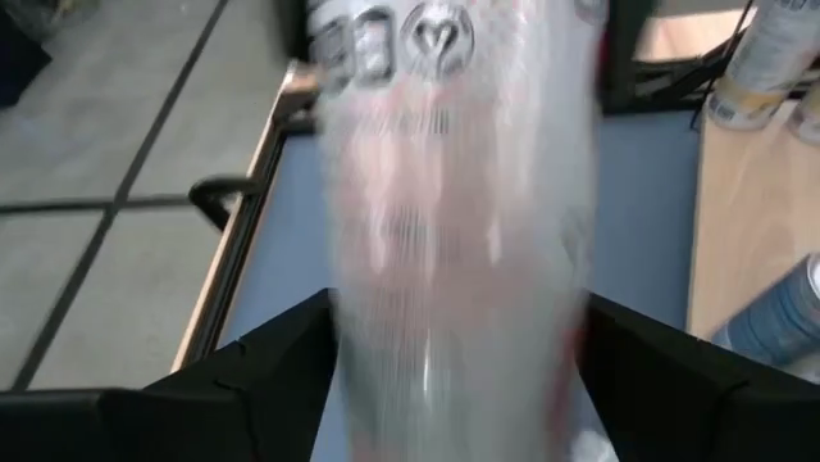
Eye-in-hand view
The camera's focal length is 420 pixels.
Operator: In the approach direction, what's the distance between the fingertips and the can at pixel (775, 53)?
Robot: 29.3 centimeters.
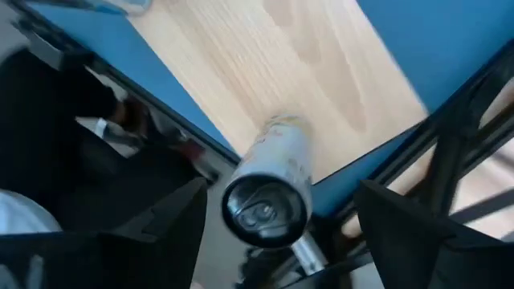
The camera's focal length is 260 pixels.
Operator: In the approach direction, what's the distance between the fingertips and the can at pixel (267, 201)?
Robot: 3.5 centimeters.
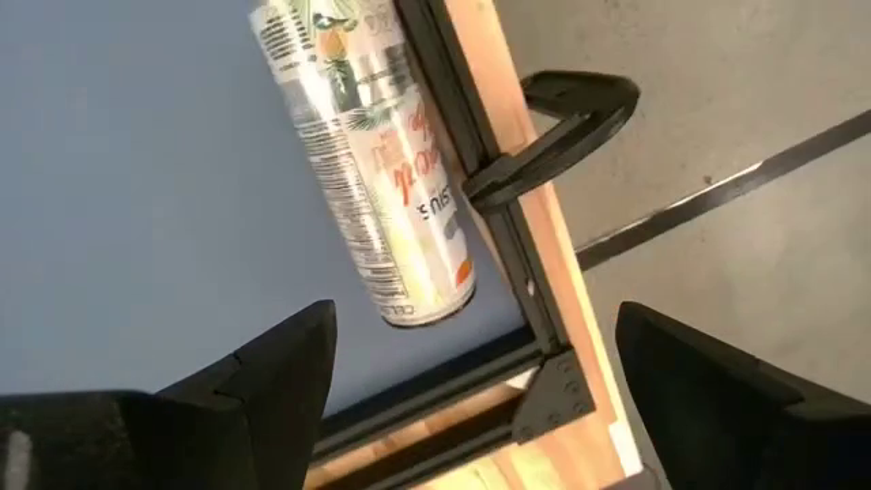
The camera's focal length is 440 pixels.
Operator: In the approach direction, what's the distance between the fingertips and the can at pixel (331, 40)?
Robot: 7.0 centimeters.
